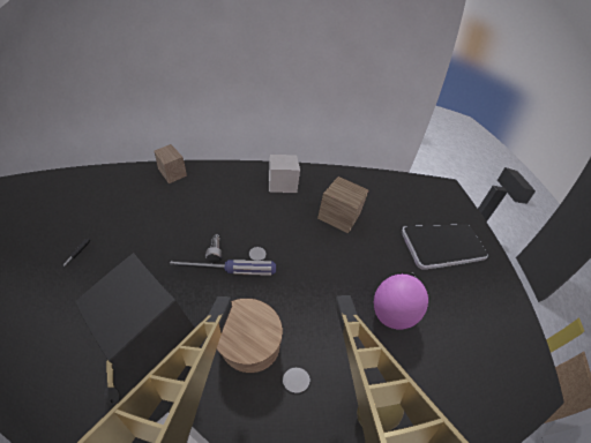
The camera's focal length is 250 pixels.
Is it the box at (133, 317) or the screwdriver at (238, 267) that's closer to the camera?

The box is closest.

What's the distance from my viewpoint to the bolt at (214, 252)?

Approximately 10.2 inches.

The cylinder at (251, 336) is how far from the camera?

Its depth is about 7.0 inches.

